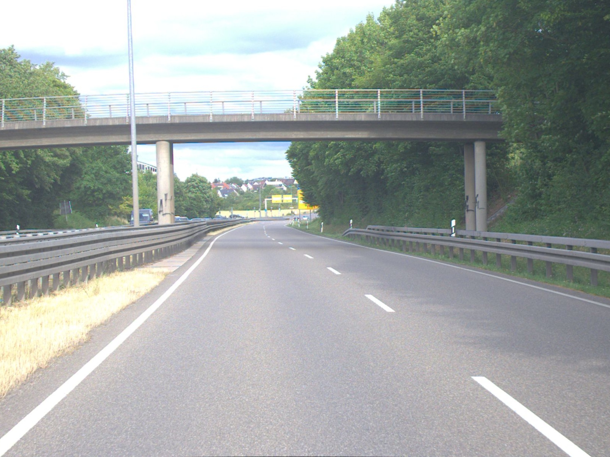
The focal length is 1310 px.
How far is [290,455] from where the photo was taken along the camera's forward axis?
8.16m

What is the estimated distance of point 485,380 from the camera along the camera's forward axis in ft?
38.8

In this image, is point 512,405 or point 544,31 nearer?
point 512,405

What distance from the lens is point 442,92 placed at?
216ft

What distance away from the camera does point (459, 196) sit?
7080cm

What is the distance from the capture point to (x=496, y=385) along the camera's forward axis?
452 inches

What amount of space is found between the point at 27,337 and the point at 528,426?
6954mm

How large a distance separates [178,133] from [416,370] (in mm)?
45846

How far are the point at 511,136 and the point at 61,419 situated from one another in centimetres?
4917

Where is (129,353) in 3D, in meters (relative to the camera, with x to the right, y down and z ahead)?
(-1.89, 1.34, 14.06)

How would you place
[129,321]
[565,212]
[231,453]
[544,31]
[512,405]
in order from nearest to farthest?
[231,453], [512,405], [129,321], [544,31], [565,212]

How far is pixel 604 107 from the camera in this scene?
39.3m

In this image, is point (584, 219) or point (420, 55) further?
point (420, 55)

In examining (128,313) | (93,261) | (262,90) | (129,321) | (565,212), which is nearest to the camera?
(129,321)

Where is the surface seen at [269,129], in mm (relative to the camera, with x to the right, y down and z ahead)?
(-1549, -4306, 57178)

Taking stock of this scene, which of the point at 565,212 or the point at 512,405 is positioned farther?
the point at 565,212

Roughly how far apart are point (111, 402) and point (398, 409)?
2304mm

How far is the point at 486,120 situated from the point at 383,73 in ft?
68.0

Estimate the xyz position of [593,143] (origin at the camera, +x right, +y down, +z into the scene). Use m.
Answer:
(9.86, -2.89, 44.81)

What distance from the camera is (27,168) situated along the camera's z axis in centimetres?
7875

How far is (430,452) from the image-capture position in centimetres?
839

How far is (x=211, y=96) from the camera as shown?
2218 inches

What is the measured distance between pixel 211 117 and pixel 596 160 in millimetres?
18515
